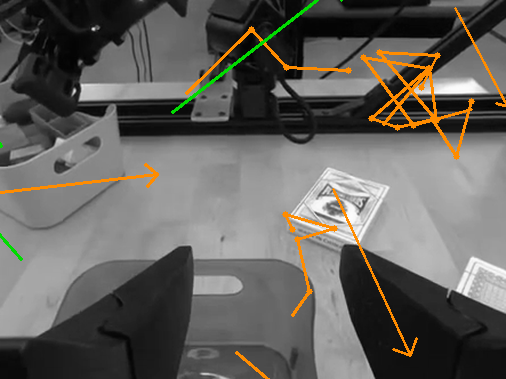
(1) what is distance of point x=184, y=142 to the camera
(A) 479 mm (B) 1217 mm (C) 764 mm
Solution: (A)
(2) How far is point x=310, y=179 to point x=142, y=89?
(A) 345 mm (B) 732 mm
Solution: (A)
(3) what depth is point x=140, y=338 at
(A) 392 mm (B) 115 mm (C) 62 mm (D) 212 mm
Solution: (C)
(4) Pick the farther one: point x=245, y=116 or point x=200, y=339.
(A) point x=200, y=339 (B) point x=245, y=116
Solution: (B)
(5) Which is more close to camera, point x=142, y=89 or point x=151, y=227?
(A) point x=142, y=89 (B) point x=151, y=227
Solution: (B)
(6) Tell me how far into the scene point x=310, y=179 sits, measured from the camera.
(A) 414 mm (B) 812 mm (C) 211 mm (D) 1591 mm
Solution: (A)
